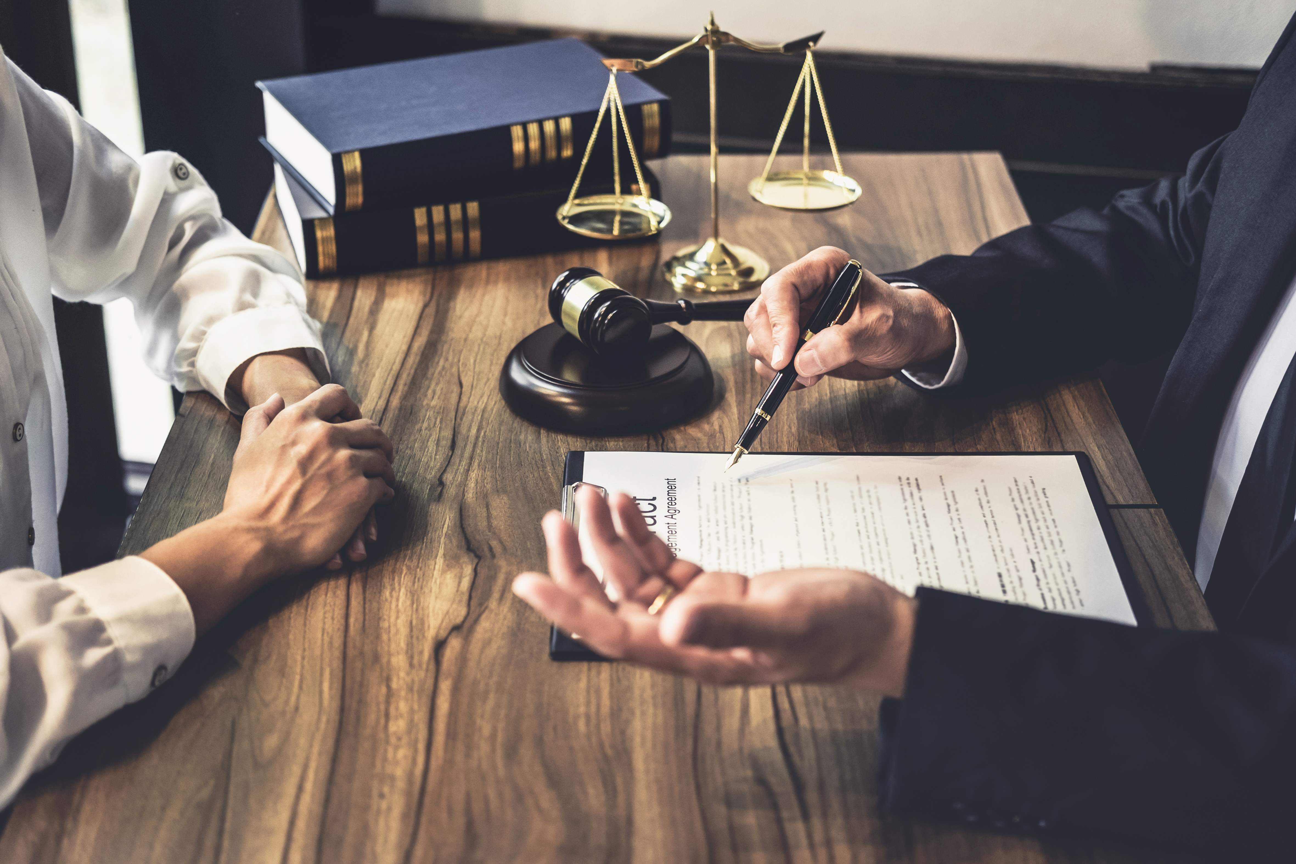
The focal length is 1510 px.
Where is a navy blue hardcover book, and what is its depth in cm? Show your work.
Location: (455, 124)
Opposite edges: (269, 140), (669, 105)
Size in pixels = √((669 − 269)² + (140 − 105)²) = 402 px
Actual size ≈ 28.7 cm
Distance from the camera = focal length × actual size ÷ size in pixels = 1510 × 28.7 ÷ 402 = 107.8 cm
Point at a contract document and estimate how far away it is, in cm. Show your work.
Location: (887, 521)
Opposite edges: (568, 482), (1112, 552)
Size in pixels = √((1112 − 568)² + (552 − 482)²) = 548 px
Actual size ≈ 29.2 cm
Distance from the camera = focal length × actual size ÷ size in pixels = 1510 × 29.2 ÷ 548 = 80.5 cm
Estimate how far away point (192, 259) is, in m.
0.99
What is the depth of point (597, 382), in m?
0.89
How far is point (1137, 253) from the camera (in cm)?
100.9
